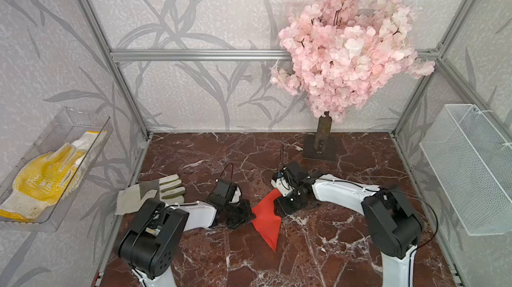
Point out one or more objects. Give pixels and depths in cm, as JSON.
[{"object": "pink cherry blossom tree", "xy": [344, 53], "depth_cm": 61.0}, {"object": "horizontal aluminium back bar", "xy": [119, 56], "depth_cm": 95.4}, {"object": "white wire mesh basket", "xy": [494, 194], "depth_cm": 61.9}]
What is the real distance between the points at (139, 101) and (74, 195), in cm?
59.5
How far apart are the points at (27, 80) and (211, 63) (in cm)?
55.8
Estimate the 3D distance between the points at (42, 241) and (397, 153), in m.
1.293
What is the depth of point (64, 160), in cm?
70.3
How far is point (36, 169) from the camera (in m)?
0.638
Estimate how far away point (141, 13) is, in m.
0.868
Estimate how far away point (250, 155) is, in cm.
114.8
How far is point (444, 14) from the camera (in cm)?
87.8
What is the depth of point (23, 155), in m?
0.639
